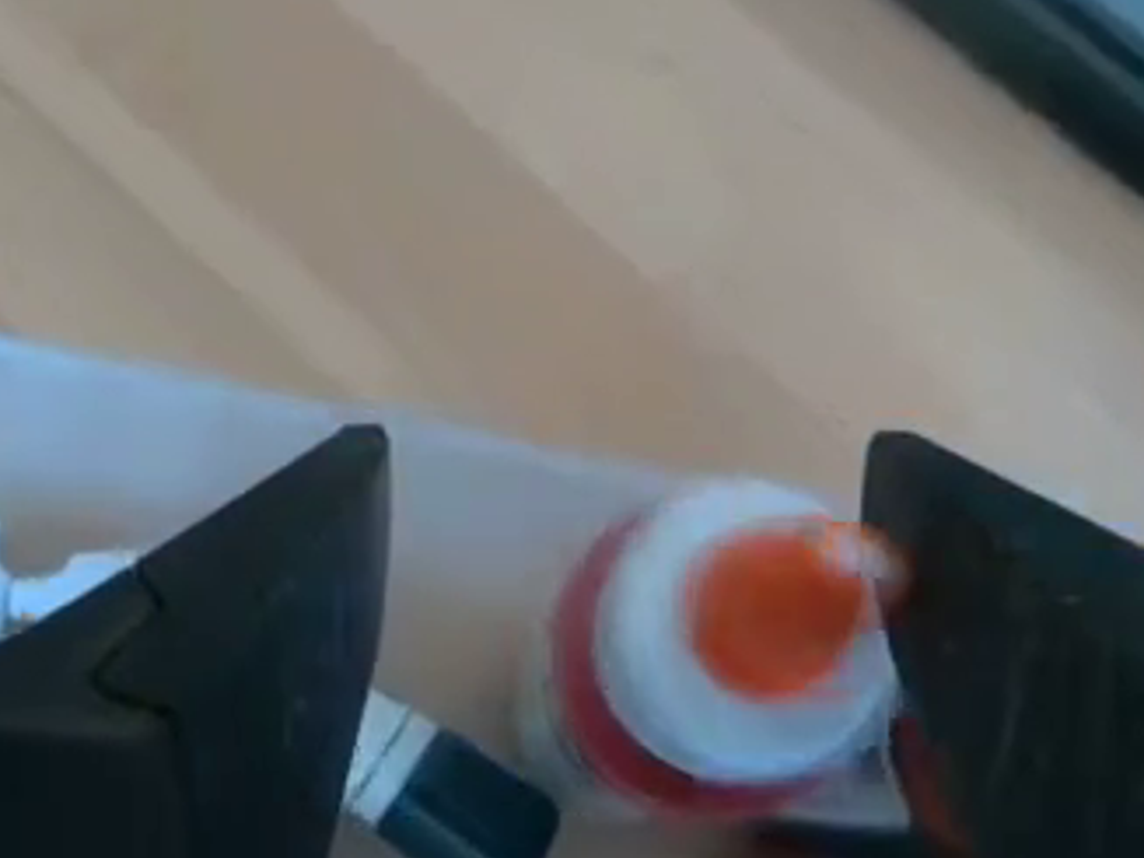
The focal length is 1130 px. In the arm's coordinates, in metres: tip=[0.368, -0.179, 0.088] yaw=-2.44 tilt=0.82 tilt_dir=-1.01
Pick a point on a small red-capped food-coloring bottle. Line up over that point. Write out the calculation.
Small red-capped food-coloring bottle: at (708, 635)
Where the gripper would land: (497, 659)
Offset right in the image ≈ 0.005 m
Offset up in the image ≈ -0.014 m (measured parallel to the ground, though from here the point appears above the landing spot)
Image right, in the arm's axes = (cos(yaw), sin(yaw)) = (cos(-2.44), sin(-2.44)) = (-0.764, -0.645)
Image up, in the arm's axes = (-sin(yaw), cos(yaw)) = (0.645, -0.764)
Move = offset right · image right + offset up · image up = 0.005 · (-0.764, -0.645) + (-0.014) · (0.645, -0.764) = (-0.013, 0.007) m
Target = tip + move = (0.368, -0.179) + (-0.013, 0.007) = (0.355, -0.172) m
Distance to move = √((-0.013)² + 0.007²) = 0.015 m
Lined up already (within 0.02 m)? 0.015 < 0.02, so yes
